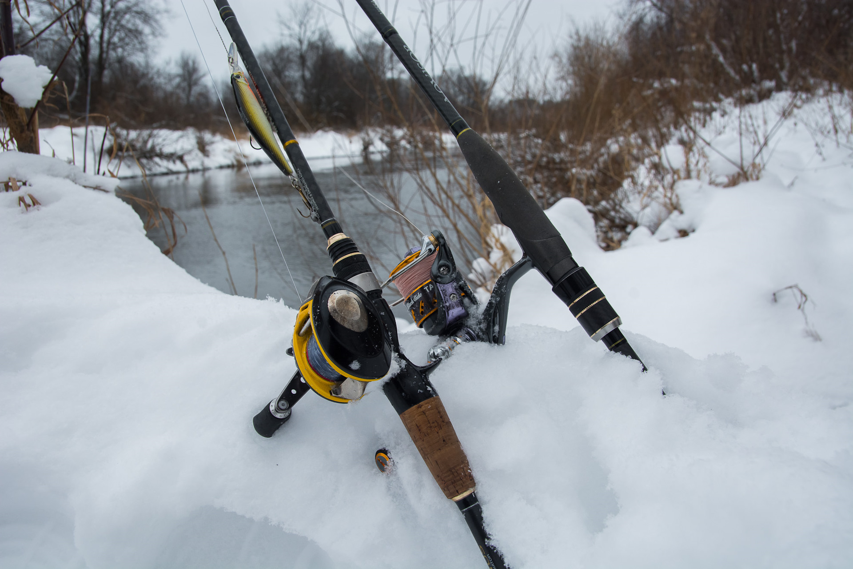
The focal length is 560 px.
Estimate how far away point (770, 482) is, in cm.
28.3
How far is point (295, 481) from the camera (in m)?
0.337
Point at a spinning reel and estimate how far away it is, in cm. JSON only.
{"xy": [432, 286], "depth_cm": 39.1}
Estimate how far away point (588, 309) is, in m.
0.357
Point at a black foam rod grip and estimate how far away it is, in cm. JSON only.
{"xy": [516, 207], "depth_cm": 39.5}
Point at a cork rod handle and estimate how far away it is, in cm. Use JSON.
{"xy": [439, 447], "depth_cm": 31.5}
